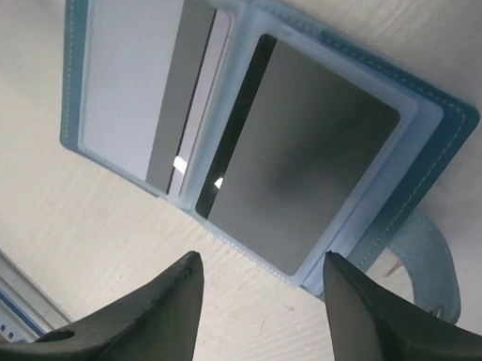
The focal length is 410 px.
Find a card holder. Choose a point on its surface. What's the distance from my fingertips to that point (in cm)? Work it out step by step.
Where the fingertips would meet: at (262, 260), depth ≈ 14.9 cm
Card holder: at (249, 116), depth ≈ 15.7 cm
Forward = object depth - fingertip depth = 15.7 - 14.9 = 0.8 cm
Right of the fingertips ≈ -0.5 cm
Down from the fingertips ≈ -5.5 cm
Total distance = sqrt(forward^2 + right^2 + down^2) = sqrt(0.8^2 + (-0.5)^2 + (-5.5)^2) = 5.6 cm
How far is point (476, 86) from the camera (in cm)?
12.7
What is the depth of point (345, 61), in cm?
13.6
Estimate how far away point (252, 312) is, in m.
0.220
